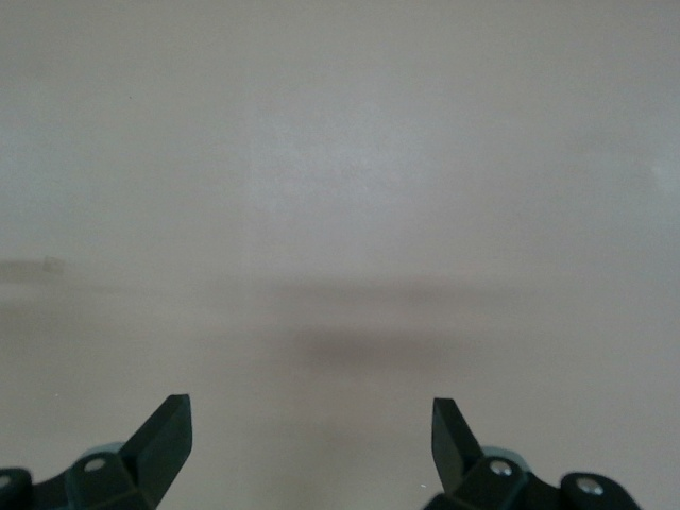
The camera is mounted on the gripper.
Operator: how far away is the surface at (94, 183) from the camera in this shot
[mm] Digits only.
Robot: 569
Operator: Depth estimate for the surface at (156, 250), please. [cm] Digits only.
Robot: 57.6
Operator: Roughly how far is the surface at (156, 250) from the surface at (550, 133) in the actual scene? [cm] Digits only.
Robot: 56.2
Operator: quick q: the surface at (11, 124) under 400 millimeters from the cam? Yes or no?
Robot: no
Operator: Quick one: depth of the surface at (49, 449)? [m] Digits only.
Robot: 0.610
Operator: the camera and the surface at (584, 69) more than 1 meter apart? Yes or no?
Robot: no
